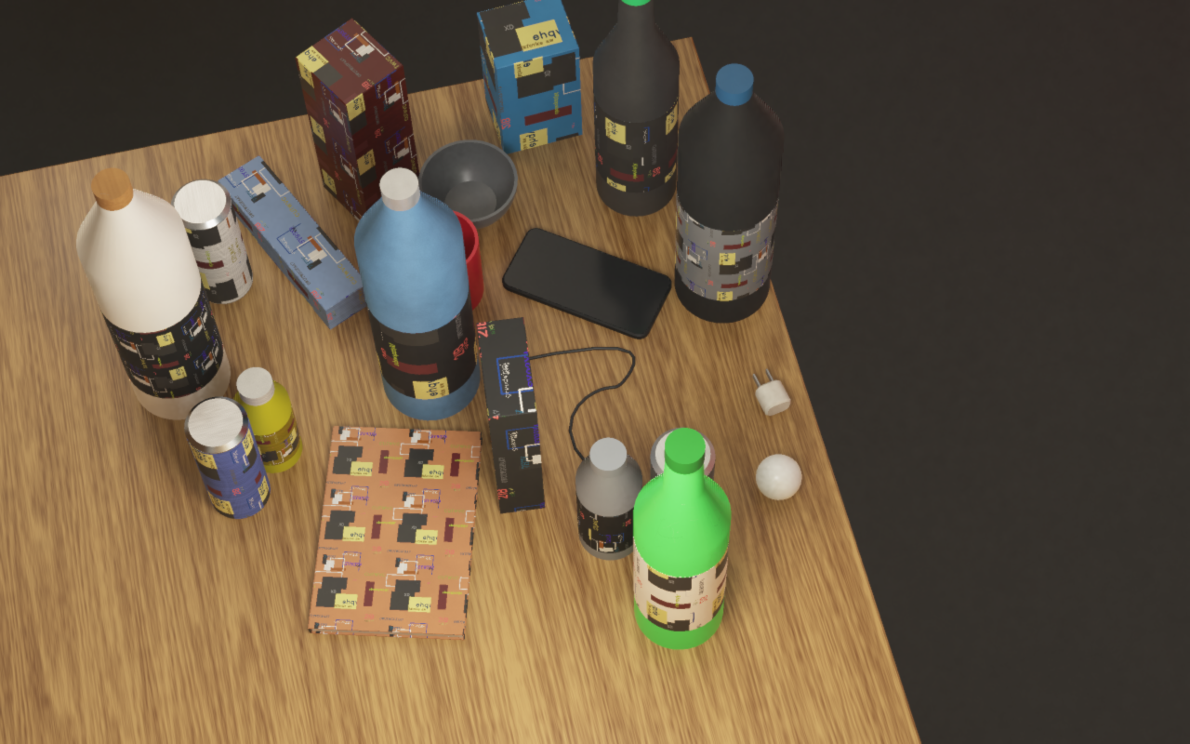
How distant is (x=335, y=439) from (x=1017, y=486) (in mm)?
1240

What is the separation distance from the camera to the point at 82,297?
2.051 meters

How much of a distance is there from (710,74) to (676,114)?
128.7 cm

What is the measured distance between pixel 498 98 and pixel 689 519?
0.535 metres

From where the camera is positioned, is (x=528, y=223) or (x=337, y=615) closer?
(x=337, y=615)

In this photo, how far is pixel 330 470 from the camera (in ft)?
6.386

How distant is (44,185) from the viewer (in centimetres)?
211.2

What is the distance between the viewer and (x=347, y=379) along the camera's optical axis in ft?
6.573

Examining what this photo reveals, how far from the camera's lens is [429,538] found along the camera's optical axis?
6.276ft

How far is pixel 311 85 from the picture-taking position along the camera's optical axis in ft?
6.368

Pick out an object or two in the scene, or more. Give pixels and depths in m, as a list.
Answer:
- can (228,457): 1.833 m
- box (511,414): 1.781 m

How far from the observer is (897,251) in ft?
10.162

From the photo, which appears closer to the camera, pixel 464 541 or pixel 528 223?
pixel 464 541

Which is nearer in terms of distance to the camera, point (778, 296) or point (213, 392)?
point (213, 392)

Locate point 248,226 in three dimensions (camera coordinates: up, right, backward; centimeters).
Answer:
(13.5, -32.2, -206.9)

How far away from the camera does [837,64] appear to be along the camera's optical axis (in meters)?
3.256

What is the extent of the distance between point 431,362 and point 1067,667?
4.011ft

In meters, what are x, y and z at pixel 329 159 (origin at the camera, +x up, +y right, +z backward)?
(0.195, -0.243, -2.036)
